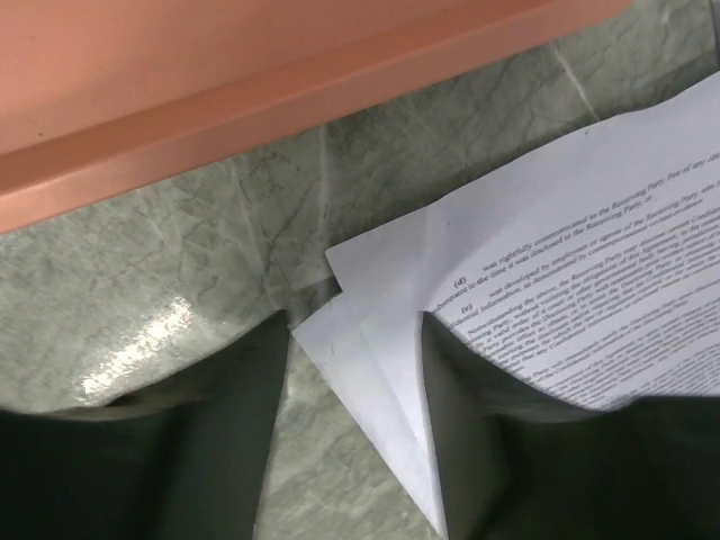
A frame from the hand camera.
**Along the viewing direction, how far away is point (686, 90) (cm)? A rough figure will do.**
Around 15 cm

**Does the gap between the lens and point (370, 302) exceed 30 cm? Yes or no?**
No

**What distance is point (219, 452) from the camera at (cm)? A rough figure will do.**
Around 8 cm

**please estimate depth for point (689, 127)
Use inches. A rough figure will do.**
Around 6 in

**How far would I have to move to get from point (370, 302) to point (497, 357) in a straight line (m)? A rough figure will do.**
Around 0.07 m

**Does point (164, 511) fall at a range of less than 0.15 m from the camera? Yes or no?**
Yes

